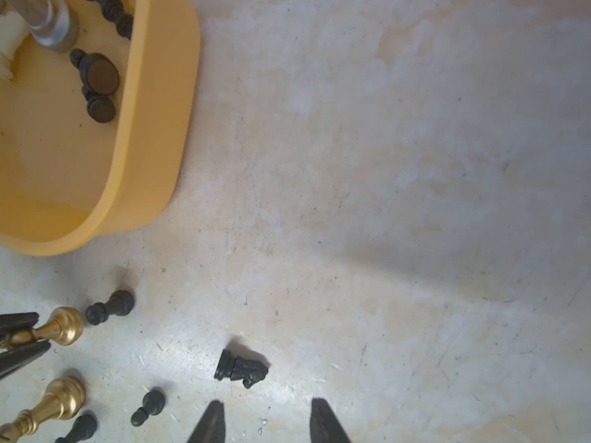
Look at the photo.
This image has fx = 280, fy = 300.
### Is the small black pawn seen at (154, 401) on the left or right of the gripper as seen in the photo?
left

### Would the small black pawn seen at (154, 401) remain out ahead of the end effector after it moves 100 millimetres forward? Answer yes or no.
No

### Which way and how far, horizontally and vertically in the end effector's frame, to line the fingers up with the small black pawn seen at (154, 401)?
Left: 79 millimetres, down: 86 millimetres

